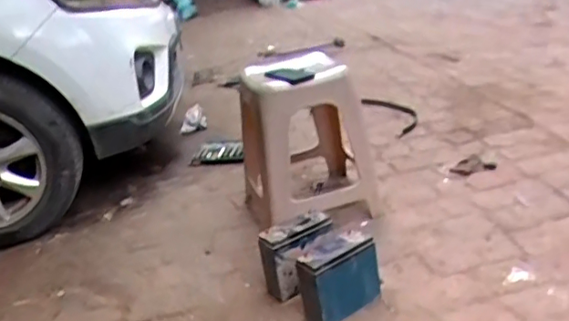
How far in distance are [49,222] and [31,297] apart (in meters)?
0.406

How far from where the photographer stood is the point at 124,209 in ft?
6.561

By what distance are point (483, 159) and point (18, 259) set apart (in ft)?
5.002

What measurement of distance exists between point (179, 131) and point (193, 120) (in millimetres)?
136

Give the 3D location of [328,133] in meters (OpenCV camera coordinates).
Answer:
(0.149, -0.091, 1.950)

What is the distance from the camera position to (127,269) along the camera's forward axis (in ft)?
5.300

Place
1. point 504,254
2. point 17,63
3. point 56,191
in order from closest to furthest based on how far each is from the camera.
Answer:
point 504,254, point 17,63, point 56,191

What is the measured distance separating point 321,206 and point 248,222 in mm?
253

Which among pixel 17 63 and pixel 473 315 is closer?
pixel 473 315

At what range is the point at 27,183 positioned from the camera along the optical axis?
182.6cm

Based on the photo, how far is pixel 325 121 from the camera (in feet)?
6.034

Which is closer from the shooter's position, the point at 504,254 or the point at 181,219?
the point at 504,254

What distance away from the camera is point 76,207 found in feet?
6.842

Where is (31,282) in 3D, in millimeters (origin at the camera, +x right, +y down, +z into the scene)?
(-706, 340, 1613)

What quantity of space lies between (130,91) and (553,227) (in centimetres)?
135.2

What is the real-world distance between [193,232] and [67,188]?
0.464m

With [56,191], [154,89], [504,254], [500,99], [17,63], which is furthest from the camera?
[500,99]

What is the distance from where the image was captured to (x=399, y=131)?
2.314 meters

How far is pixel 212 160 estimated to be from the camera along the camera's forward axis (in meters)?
2.314

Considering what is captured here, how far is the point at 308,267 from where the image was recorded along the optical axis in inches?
49.46

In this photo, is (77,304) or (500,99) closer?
(77,304)

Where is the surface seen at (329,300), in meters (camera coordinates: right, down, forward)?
(0.101, 0.313, 1.294)

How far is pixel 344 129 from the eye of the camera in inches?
73.57
